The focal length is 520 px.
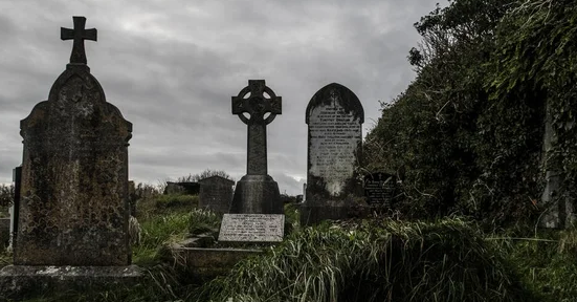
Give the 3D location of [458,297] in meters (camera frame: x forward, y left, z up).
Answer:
(4.90, -1.61, -1.39)

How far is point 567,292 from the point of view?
539 centimetres

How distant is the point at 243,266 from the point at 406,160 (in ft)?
21.2

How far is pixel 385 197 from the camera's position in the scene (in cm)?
1180

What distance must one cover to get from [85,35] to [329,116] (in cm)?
523

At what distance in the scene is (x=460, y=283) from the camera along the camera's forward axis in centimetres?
492

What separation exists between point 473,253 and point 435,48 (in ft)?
45.3

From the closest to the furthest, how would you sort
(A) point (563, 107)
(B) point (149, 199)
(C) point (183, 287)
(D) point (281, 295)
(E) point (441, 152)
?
(D) point (281, 295) → (C) point (183, 287) → (A) point (563, 107) → (E) point (441, 152) → (B) point (149, 199)

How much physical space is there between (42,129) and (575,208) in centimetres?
713

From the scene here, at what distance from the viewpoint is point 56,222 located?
6.06 meters

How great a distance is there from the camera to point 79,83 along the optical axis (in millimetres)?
6251

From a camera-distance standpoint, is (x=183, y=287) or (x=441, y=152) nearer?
(x=183, y=287)

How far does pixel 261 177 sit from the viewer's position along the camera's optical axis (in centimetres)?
1039

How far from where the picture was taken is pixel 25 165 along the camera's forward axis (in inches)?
240

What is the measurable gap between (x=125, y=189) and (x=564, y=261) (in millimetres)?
5197

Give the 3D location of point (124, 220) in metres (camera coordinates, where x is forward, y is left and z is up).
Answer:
(6.08, 1.93, -0.82)

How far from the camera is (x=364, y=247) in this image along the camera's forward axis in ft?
16.9

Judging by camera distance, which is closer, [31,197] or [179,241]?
[31,197]

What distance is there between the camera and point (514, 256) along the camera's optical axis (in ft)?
21.5

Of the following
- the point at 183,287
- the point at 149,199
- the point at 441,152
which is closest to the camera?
the point at 183,287

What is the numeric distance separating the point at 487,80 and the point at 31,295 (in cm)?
752

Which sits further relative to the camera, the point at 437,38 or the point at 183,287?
the point at 437,38

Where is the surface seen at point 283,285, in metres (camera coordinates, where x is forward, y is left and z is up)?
(4.99, 0.05, -1.30)
